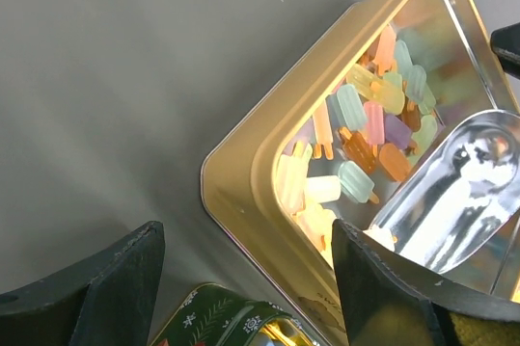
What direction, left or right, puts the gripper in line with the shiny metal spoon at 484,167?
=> right
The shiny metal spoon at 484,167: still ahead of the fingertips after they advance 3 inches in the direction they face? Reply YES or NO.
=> NO
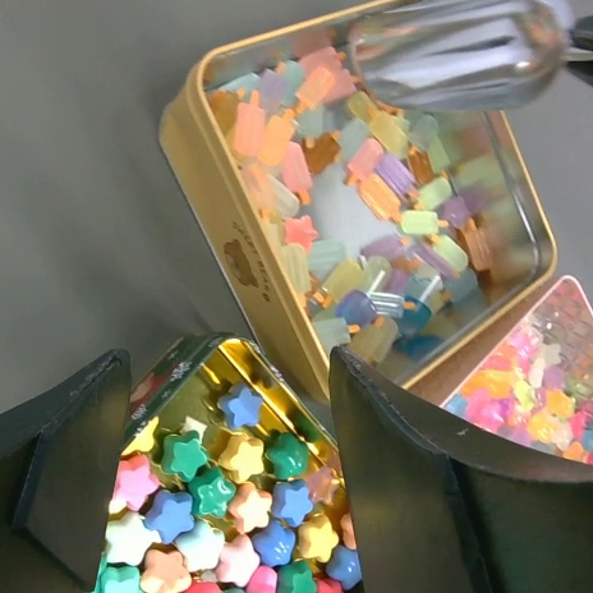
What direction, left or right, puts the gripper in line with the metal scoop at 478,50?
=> right
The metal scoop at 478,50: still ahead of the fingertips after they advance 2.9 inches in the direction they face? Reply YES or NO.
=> YES
